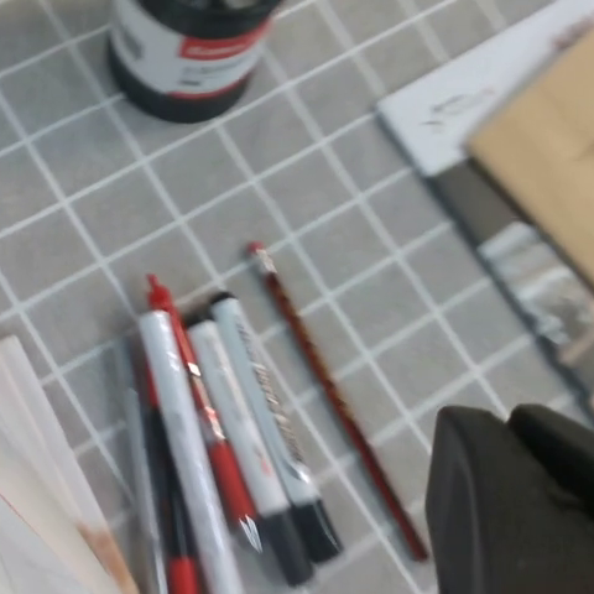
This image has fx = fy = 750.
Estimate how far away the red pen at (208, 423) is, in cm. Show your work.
True span ≈ 13.5 cm
Edge pixels: (153, 275), (255, 548)
Span in the image = √((255 − 153)² + (548 − 275)²) = 291 px
Distance = focal length × true span / span in the image = 750 × 13.5 / 291 = 34.8 cm
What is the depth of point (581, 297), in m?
0.385
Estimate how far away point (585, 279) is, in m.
0.387
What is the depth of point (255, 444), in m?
0.344
